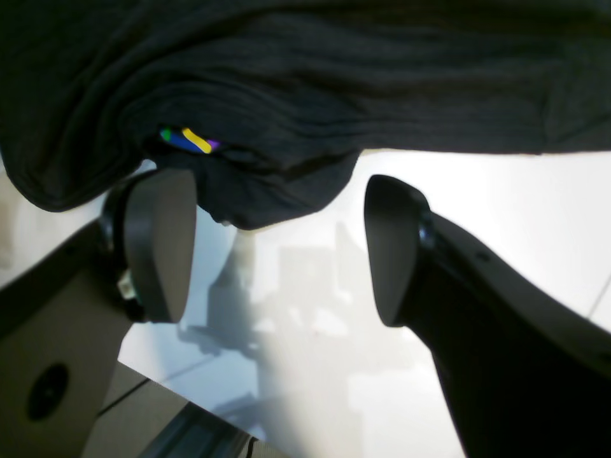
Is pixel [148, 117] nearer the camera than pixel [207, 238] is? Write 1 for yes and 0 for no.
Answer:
1
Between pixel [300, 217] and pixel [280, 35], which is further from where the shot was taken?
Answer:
pixel [300, 217]
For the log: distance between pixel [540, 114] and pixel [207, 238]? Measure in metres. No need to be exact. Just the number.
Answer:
0.23
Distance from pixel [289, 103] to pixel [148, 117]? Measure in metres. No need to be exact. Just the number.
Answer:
0.09
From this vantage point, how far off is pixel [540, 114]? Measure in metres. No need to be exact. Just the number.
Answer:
0.21
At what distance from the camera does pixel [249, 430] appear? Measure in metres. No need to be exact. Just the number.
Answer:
0.28
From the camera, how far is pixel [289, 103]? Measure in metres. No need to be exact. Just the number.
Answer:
0.22
